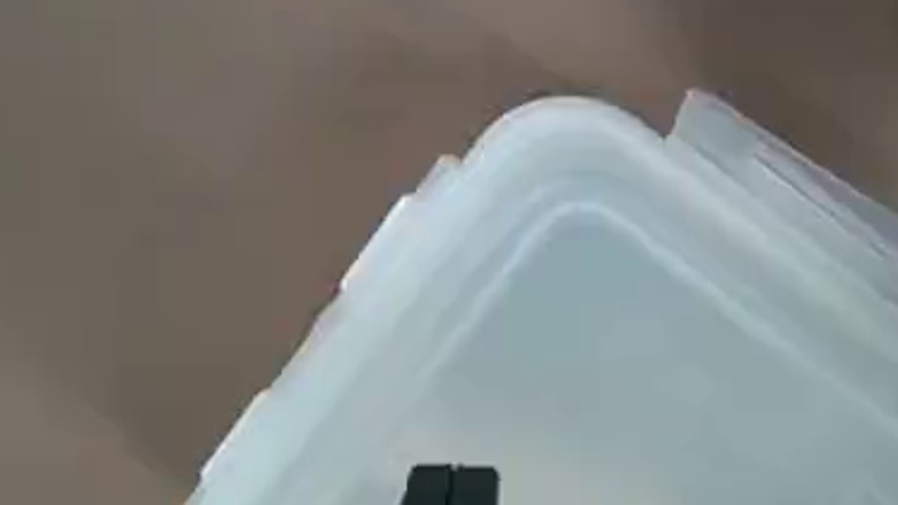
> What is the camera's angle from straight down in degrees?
14°
